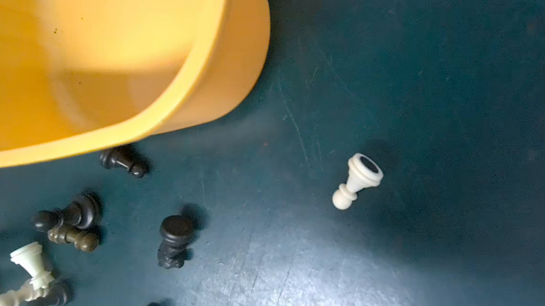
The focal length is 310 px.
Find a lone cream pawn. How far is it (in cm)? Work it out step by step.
Pixel: (356, 179)
Endpoints: (347, 208), (370, 158)
Span in the image = √((370 − 347)² + (208 − 158)²) = 55 px
Real span ≈ 2.4 cm
Depth = focal length × real span ÷ span in the image = 310 × 2.4 ÷ 55 = 13.5 cm
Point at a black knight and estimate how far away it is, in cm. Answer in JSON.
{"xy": [173, 241], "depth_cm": 16.5}
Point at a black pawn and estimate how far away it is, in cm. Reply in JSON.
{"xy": [123, 160], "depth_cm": 17.6}
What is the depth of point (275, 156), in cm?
15.8
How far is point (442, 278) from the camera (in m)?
0.139
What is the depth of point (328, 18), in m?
0.143
